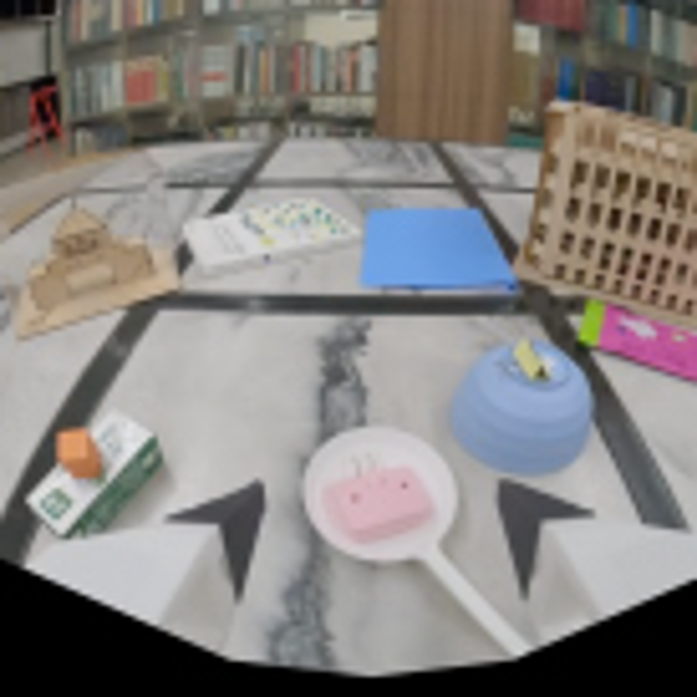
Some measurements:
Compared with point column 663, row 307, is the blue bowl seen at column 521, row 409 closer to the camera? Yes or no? yes
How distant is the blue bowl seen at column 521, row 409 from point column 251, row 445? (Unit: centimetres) The straight-line distance between point column 251, row 445 and the blue bowl seen at column 521, row 409 is 24.4 centimeters.
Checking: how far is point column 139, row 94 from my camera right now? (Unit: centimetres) The z-distance from the camera to point column 139, row 94 is 203.9 centimeters.
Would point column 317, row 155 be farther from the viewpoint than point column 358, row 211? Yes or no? yes
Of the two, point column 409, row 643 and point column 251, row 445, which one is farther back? For point column 409, row 643 versus point column 251, row 445, the deeper object is point column 251, row 445.
